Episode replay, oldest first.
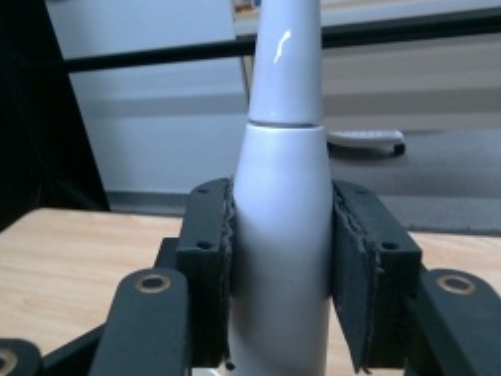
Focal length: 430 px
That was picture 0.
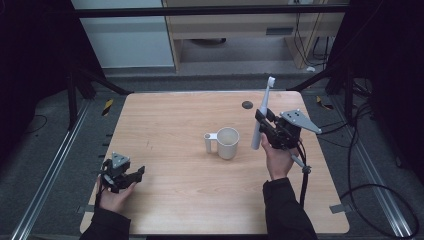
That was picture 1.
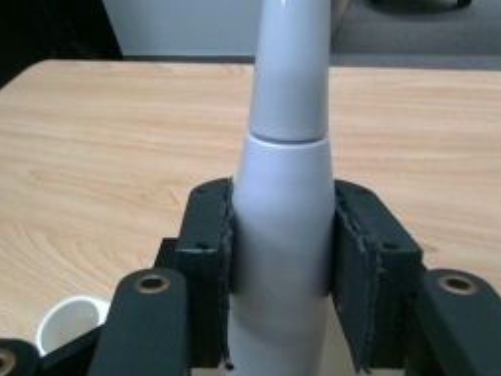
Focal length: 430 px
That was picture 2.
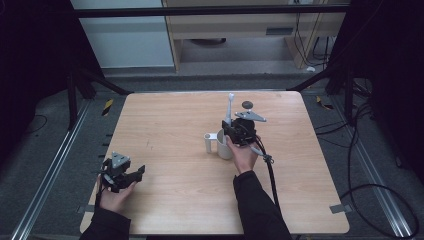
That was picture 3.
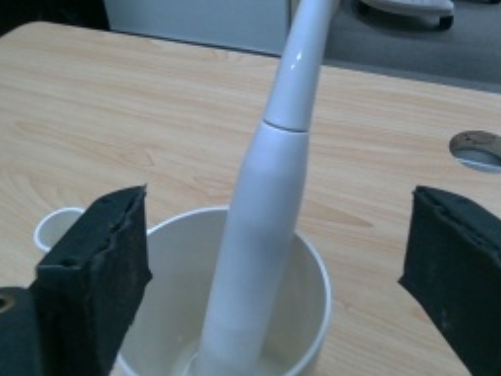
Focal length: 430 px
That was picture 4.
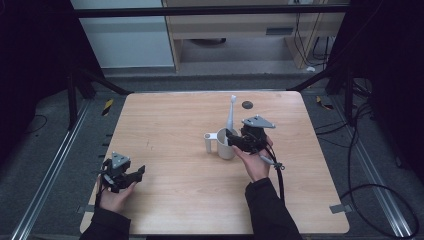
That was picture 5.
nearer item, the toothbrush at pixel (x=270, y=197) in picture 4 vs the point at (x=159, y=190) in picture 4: the toothbrush at pixel (x=270, y=197) in picture 4
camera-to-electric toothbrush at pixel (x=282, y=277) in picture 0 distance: 9 centimeters
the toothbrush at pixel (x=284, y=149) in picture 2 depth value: 8 centimeters
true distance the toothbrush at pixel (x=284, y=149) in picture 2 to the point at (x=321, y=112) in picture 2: 1 centimeter
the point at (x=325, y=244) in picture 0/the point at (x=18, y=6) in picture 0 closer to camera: the point at (x=325, y=244) in picture 0
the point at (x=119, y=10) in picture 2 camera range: 150 centimeters
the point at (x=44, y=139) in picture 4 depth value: 37 centimeters
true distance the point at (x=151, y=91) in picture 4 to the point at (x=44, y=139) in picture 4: 11 centimeters
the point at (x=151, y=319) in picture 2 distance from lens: 6 centimeters
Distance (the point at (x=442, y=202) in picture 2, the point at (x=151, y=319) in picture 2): 24 centimeters
